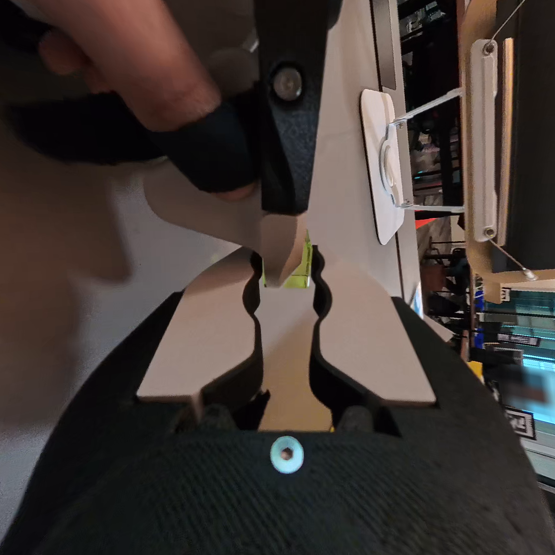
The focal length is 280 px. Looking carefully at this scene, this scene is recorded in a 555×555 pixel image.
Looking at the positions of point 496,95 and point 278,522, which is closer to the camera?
point 278,522

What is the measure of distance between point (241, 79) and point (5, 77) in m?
0.09

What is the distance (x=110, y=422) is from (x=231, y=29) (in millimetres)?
102

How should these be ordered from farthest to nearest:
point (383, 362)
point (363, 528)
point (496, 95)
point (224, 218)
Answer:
point (496, 95) > point (224, 218) > point (383, 362) > point (363, 528)

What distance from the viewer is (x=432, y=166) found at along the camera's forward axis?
450.3cm

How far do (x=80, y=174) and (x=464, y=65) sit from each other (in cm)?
38.3

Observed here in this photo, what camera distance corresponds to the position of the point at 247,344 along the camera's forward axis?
3.07 inches

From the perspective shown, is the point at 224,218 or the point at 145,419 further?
the point at 224,218

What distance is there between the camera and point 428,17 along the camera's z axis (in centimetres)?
208.2

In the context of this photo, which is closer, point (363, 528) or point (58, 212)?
point (363, 528)

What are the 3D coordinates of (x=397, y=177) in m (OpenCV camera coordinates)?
(0.220, -0.185, 0.490)

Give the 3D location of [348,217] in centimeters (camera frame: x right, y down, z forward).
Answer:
(8.9, -7.6, 33.8)

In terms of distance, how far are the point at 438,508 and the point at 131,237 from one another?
0.14 metres

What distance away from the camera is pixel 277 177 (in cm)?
8.0

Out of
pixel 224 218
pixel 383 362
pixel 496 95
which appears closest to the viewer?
pixel 383 362

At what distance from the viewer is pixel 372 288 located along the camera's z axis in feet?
0.32

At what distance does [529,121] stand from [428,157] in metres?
4.93

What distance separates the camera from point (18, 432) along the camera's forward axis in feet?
0.36

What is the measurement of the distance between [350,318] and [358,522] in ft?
0.16

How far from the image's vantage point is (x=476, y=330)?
12.210 ft

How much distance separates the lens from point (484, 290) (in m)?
3.90

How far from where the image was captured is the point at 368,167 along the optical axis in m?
0.38

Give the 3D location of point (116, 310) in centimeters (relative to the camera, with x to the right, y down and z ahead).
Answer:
(-7.5, 1.5, 13.4)
